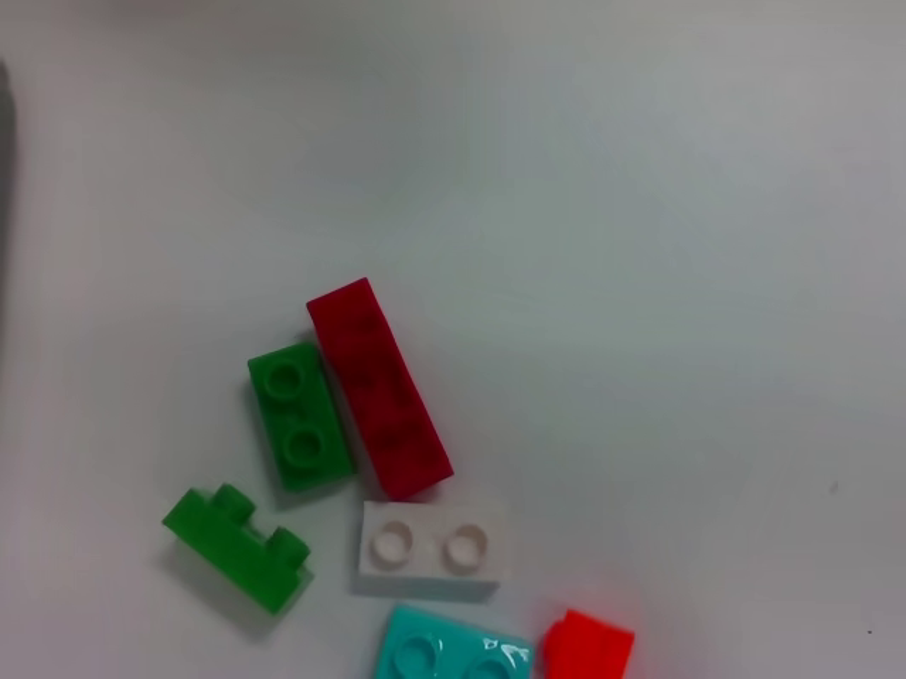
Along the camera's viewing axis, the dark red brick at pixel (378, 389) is 18.8 cm out.
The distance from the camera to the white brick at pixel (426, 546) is 17.9 cm.
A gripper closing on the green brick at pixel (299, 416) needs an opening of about 1.6 cm.
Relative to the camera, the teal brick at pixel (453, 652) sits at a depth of 17.7 cm.
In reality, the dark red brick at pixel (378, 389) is 1.4 cm wide.
